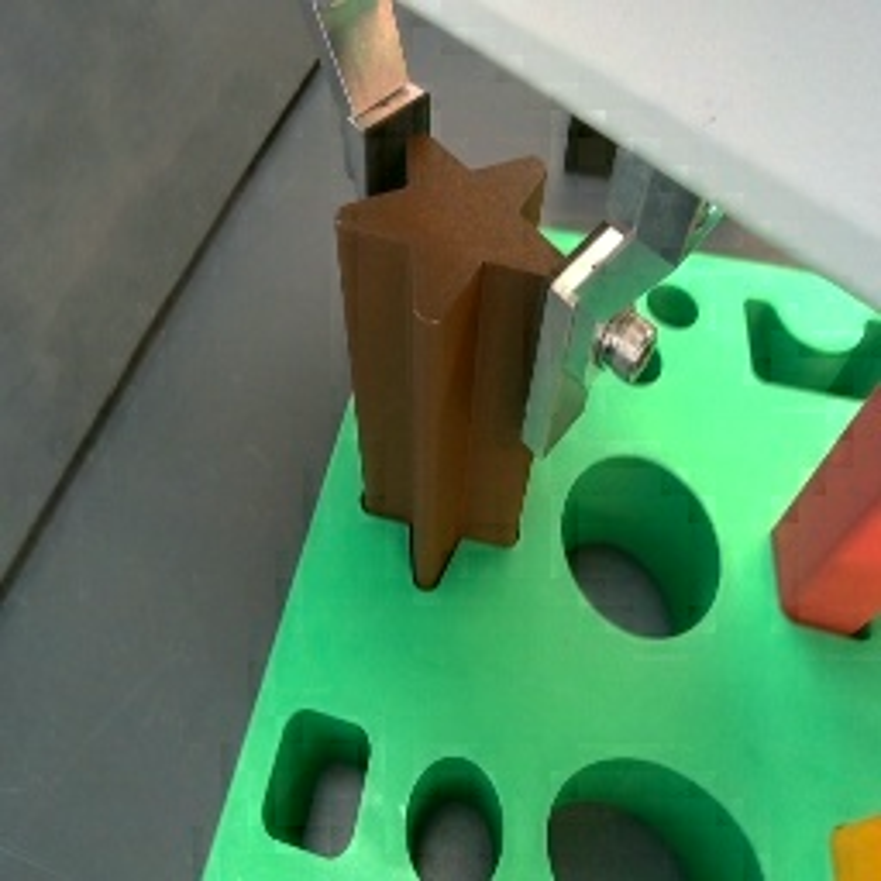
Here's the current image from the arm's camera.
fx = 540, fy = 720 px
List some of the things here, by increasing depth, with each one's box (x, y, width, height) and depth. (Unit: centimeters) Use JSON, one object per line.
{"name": "red block", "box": [774, 389, 107, 244], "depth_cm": 14.9}
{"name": "green board with holes", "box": [206, 255, 675, 626], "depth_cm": 15.4}

